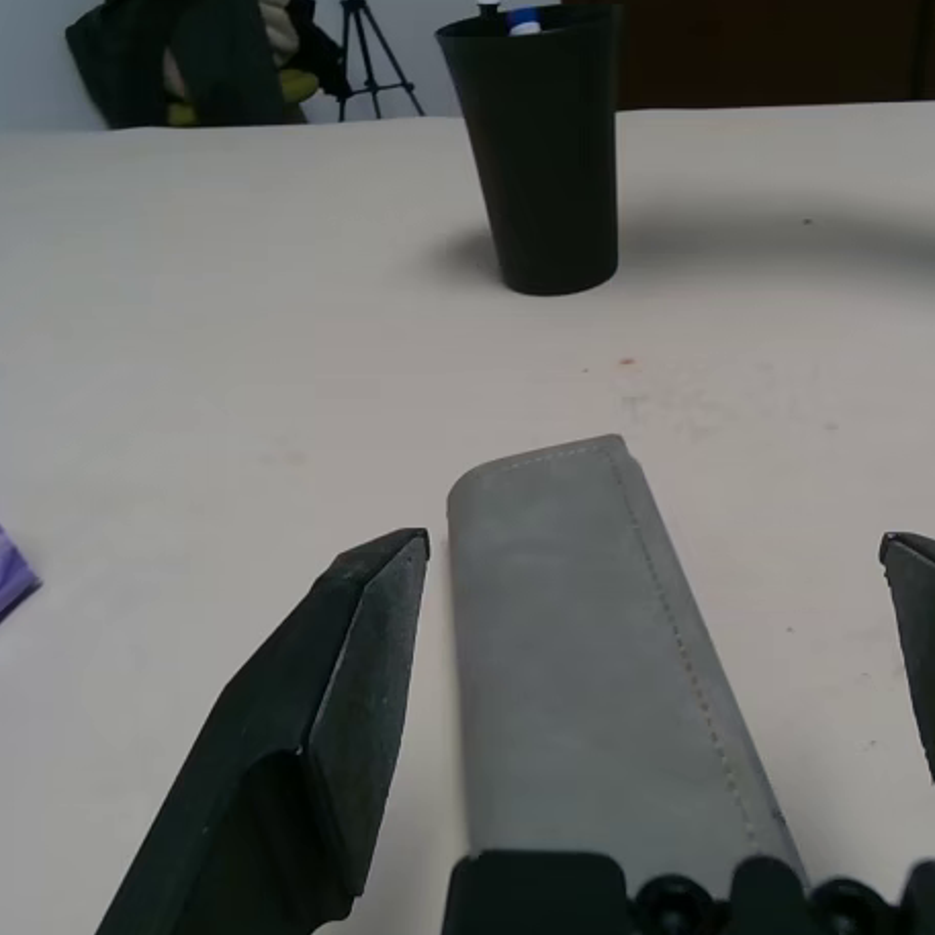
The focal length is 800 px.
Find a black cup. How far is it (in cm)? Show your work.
Pixel: (539, 93)
Endpoints: (526, 35), (526, 293)
Span in pixels = 293 - 35 = 258 px
Actual span ≈ 11.4 cm
Distance = focal length · actual span / span in pixels = 800 · 11.4 / 258 = 35.3 cm
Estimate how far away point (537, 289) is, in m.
0.387
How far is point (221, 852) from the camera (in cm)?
6.7
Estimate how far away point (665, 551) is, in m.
0.200
